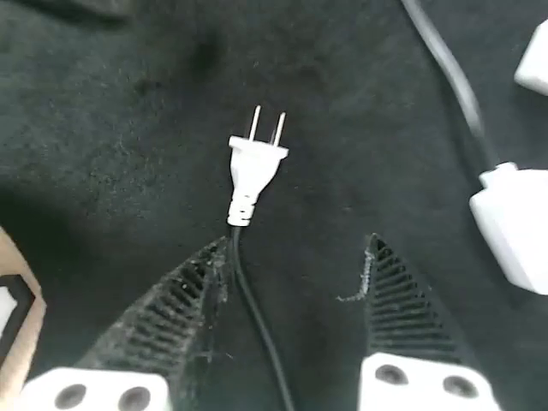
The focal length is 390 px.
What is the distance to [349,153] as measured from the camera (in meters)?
0.180

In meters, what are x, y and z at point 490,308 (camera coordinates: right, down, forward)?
(0.104, 0.051, 0.184)

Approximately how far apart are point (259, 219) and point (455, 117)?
4.03 inches

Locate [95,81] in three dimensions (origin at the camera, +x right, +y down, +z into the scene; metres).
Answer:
(-0.078, -0.053, 0.175)

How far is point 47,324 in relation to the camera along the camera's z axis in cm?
17.8

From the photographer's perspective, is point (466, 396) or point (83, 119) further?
point (83, 119)

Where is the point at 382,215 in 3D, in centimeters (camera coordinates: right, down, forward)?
(5.3, 0.7, 18.1)

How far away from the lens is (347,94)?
17.9cm

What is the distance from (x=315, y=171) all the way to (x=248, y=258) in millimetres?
50

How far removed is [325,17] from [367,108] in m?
0.045

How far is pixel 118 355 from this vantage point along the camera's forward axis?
83 mm

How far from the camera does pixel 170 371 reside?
82 millimetres

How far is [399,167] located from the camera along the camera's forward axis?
0.593ft

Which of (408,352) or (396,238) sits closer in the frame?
(408,352)

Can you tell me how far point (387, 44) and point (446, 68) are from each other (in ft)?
0.097

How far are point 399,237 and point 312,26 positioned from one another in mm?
105

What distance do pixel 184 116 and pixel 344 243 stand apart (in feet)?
0.308

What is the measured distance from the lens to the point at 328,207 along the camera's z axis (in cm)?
18.0

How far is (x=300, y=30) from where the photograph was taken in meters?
0.178

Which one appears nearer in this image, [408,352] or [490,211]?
[408,352]

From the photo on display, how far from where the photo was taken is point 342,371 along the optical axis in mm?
182
